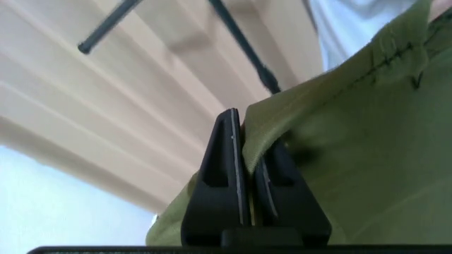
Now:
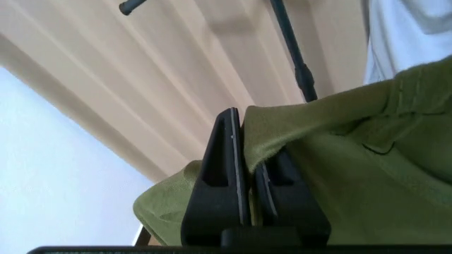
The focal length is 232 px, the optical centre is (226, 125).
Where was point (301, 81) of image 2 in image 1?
[266, 81]
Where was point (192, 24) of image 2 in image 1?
[152, 49]
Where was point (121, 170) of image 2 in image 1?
[111, 207]
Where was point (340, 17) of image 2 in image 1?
[287, 17]
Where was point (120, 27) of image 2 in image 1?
[80, 65]
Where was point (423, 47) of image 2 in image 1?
[363, 31]
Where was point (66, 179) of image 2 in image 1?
[54, 231]
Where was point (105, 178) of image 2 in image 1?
[96, 219]
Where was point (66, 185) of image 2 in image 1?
[55, 237]
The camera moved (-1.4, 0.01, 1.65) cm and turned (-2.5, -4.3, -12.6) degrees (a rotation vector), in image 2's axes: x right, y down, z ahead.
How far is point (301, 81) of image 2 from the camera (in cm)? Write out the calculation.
Same point in image 1: (266, 81)
Lens distortion: small
Without the rotation = (266, 81) rotated by (2.5, 4.3, 12.6) degrees = (295, 82)
Parallax in x = 295 − 301 = -6 px, too small to triangulate
Depth by eye ≈ 53.5 cm
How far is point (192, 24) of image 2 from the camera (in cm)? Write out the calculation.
Same point in image 1: (152, 49)
Lens distortion: small
Without the rotation = (152, 49) rotated by (2.5, 4.3, 12.6) degrees = (189, 27)
Parallax in x = 189 − 192 = -3 px, too small to triangulate
Depth by eye ≈ 76.0 cm
